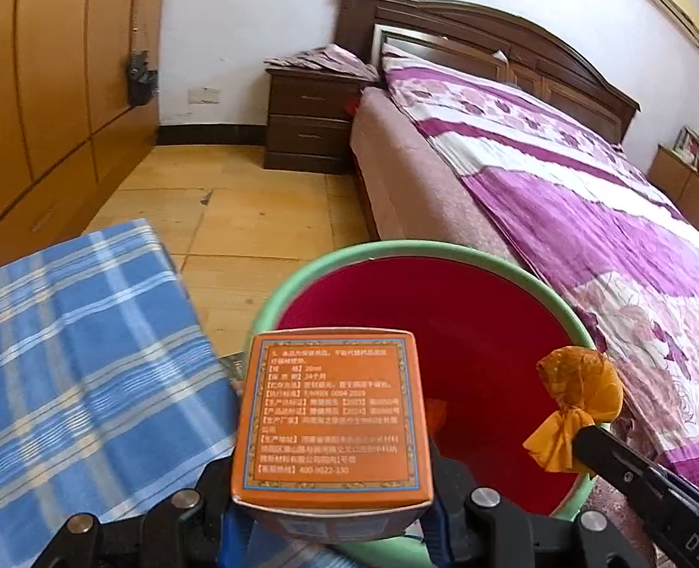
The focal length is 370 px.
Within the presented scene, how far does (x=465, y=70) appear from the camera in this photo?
1691mm

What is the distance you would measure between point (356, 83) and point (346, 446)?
1747 millimetres

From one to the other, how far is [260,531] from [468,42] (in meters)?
2.219

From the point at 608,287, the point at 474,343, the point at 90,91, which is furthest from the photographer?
the point at 90,91

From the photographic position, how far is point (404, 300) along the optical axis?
0.325m

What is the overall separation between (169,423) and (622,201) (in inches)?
55.53

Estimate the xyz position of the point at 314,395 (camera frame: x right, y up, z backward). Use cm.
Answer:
(-0.8, -2.6, -8.5)

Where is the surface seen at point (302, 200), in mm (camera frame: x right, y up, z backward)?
(-198, 363, -1576)

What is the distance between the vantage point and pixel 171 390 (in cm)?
19.6

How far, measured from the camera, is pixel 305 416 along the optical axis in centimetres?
8.1

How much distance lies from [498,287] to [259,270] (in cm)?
97.7

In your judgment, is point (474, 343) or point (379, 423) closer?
point (379, 423)

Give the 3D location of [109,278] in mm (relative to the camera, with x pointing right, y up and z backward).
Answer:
(-194, 10, -258)

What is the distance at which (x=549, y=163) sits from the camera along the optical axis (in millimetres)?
1094

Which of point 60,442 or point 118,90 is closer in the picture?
point 60,442

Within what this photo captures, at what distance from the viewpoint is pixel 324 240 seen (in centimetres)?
136.8

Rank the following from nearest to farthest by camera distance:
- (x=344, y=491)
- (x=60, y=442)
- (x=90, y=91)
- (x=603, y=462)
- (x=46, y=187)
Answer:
(x=344, y=491), (x=603, y=462), (x=60, y=442), (x=46, y=187), (x=90, y=91)

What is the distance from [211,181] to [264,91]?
2.114ft

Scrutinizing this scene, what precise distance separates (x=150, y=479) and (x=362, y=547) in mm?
112

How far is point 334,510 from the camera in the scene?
2.66 inches

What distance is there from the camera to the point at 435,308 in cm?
32.9

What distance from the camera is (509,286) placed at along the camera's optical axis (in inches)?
11.45

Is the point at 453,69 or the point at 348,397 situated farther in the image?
the point at 453,69
